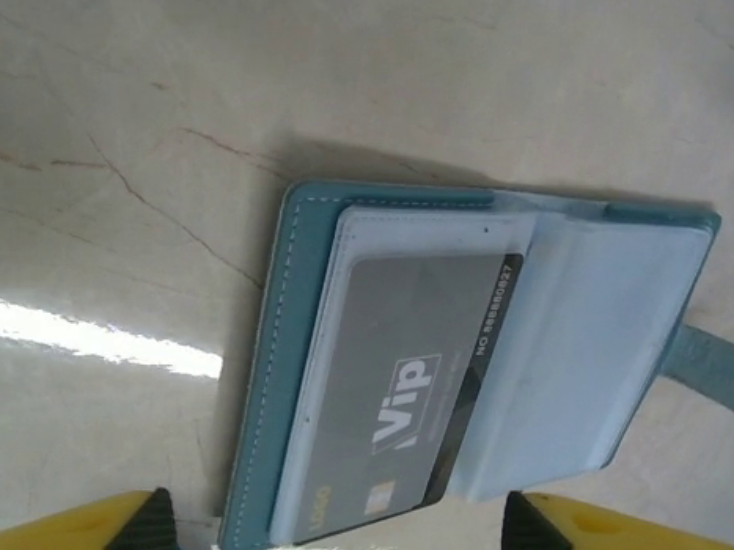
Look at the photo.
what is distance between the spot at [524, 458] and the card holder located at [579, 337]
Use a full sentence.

Measured in 3D, the distance from the spot at [524, 458] to the card holder located at [579, 337] is 4.5cm.

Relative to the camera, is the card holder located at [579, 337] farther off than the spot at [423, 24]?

yes

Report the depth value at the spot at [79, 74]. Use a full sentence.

The depth of the spot at [79, 74] is 10.5cm.

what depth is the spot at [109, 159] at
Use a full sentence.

The estimated depth of the spot at [109, 159] from the camera is 11.3cm.

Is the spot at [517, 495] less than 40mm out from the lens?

no

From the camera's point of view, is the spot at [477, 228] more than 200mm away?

no

